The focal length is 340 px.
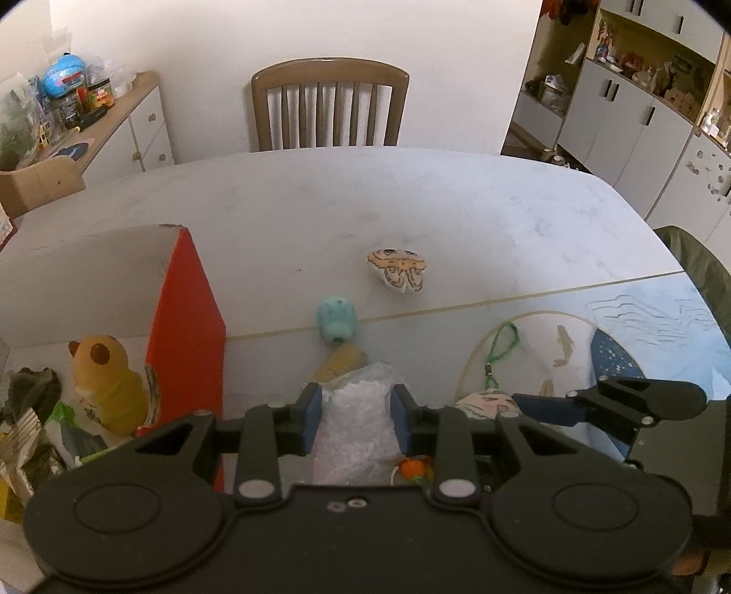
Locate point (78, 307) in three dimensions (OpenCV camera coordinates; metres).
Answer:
(-0.218, -0.003, 0.204)

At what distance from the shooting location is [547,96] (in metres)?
1.696

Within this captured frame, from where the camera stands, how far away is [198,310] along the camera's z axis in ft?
0.639

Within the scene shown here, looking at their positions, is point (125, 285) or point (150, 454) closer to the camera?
point (150, 454)

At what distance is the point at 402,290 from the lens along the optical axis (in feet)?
0.902

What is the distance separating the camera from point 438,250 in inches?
12.71

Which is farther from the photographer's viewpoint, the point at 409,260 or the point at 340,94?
the point at 340,94

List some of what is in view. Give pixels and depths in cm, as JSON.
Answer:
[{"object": "teal toy", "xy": [336, 320], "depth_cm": 25.0}, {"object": "yellow bear toy", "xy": [108, 384], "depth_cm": 15.8}, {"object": "tan cylinder", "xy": [341, 361], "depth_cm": 23.4}, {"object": "cluttered sideboard", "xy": [119, 123], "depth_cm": 49.0}, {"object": "flat cartoon plush", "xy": [398, 269], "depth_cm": 27.9}, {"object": "wooden chair", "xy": [331, 71], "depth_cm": 72.1}]

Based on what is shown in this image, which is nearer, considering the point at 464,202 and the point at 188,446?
the point at 188,446

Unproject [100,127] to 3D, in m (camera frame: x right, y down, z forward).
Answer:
(-0.511, -0.364, 0.465)

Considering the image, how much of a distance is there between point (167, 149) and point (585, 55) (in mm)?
2142

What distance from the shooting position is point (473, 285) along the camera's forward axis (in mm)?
300

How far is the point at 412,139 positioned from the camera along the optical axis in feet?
3.362

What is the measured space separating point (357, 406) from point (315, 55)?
3.127 ft

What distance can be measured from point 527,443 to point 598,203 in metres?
0.525

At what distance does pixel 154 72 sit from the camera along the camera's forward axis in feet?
2.094

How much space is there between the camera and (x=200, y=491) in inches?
2.21

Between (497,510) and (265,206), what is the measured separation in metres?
0.368
